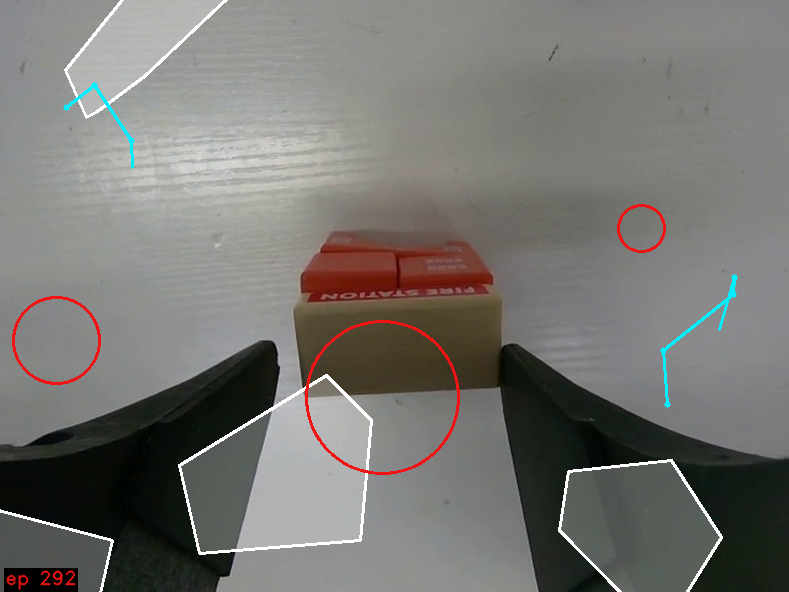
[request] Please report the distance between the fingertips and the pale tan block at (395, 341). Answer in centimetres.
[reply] Measured at the fingertips, my distance to the pale tan block at (395, 341) is 1.3 cm.
